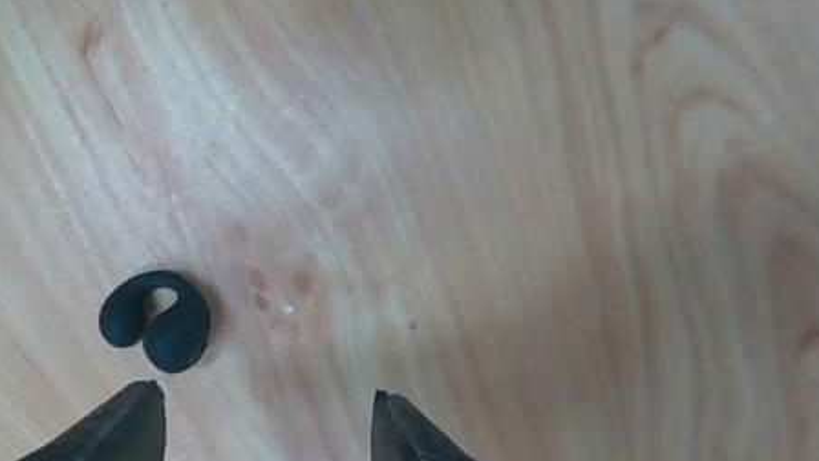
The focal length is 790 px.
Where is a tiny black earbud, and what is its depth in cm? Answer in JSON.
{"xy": [170, 333], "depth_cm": 18.8}
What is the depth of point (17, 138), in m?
0.198
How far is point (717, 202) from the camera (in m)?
0.162
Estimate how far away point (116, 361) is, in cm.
20.2
